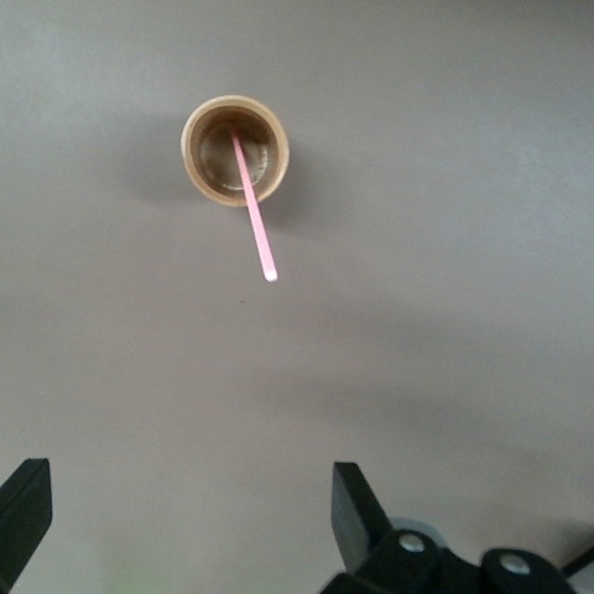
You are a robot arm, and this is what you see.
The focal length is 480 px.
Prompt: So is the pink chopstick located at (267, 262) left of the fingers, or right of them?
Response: right

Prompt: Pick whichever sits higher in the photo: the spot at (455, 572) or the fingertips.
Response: the fingertips

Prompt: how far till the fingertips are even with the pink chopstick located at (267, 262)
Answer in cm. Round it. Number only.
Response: 16

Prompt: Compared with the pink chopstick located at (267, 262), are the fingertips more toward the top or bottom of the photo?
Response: bottom

